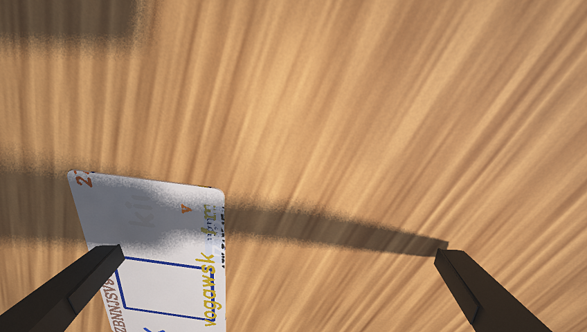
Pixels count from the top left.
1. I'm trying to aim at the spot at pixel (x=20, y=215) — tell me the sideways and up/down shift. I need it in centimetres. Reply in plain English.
Shift it 9.7 cm to the left and 0.7 cm up.
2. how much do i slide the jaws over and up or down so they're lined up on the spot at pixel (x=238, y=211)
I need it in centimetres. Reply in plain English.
Move 1.3 cm to the left and 1.3 cm up to align with the spot at pixel (x=238, y=211).
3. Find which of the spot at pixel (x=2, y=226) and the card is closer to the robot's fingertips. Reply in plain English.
The card is nearer.
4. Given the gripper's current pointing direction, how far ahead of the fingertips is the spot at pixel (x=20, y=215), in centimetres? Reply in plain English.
That'd be 0.9 cm.
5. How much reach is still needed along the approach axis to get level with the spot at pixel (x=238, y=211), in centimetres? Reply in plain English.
Roughly 0.5 cm.
